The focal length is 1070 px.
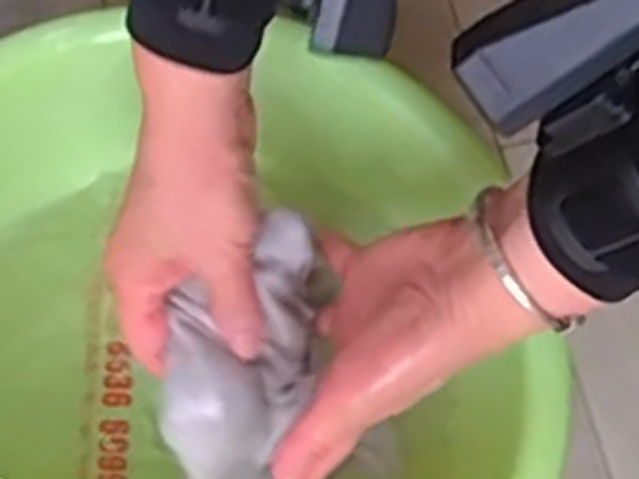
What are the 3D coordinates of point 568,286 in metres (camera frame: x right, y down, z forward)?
(0.083, 0.017, 0.373)

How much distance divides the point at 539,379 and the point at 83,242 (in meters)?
0.257

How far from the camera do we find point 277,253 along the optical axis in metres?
0.461

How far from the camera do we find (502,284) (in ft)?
1.268

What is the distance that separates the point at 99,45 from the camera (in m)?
0.515

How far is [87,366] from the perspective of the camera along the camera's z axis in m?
0.553

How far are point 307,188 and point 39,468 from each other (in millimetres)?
194

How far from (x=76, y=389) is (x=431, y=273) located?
23.4 cm

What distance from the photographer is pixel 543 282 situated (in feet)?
1.234

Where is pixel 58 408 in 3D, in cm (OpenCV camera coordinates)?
(-13.5, 8.7, 54.3)

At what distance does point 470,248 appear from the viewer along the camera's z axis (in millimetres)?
398

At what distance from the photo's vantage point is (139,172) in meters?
0.419

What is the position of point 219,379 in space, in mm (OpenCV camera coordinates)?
(-44, 61, 466)

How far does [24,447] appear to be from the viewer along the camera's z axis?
20.74 inches

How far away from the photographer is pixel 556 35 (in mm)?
335
